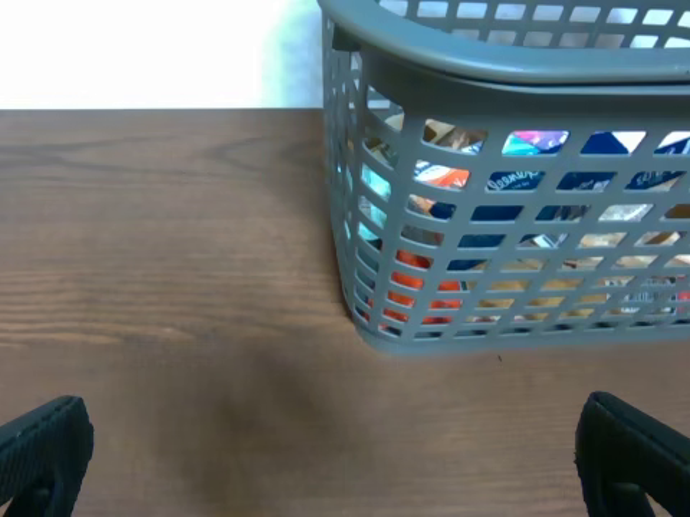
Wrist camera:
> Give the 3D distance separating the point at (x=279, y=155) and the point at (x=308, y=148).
3.8 centimetres
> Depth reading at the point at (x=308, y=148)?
57.4 centimetres
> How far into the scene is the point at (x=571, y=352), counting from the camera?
42.4 centimetres
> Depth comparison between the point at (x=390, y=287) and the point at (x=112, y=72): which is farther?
The point at (x=112, y=72)
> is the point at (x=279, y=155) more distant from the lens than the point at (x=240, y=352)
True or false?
True
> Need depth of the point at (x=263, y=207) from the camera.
49.8 centimetres
